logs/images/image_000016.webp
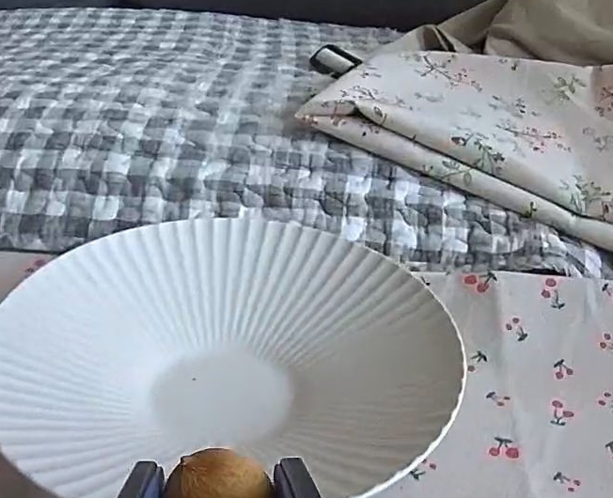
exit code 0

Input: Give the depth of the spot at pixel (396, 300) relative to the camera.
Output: 13.6 inches
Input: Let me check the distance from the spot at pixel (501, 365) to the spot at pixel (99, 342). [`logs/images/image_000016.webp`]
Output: 8.1 inches
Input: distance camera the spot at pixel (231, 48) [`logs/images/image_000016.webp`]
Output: 28.4 inches
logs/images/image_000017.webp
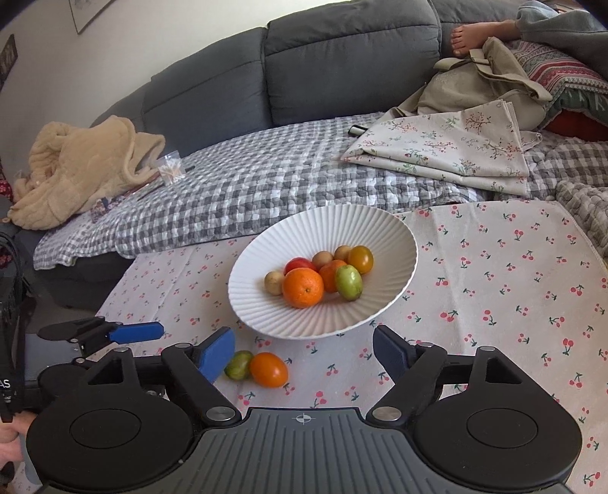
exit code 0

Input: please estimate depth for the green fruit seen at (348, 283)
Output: 10.7 inches
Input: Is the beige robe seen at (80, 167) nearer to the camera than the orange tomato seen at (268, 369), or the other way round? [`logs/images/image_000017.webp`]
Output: the orange tomato
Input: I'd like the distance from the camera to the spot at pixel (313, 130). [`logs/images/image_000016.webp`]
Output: 18.9 inches
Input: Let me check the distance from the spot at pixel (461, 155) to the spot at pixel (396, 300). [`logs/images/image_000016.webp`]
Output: 5.6 inches
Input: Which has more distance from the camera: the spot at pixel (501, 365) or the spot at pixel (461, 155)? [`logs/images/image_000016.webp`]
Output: the spot at pixel (461, 155)
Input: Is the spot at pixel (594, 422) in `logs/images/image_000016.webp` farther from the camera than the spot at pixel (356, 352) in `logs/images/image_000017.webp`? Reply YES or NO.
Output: YES
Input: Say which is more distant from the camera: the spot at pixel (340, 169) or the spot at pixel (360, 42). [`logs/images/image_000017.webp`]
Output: the spot at pixel (360, 42)
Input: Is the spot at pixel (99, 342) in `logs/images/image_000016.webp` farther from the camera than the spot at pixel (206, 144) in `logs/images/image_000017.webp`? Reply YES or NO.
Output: NO
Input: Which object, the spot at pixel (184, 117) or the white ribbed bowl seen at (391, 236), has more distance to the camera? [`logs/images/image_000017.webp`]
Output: the spot at pixel (184, 117)
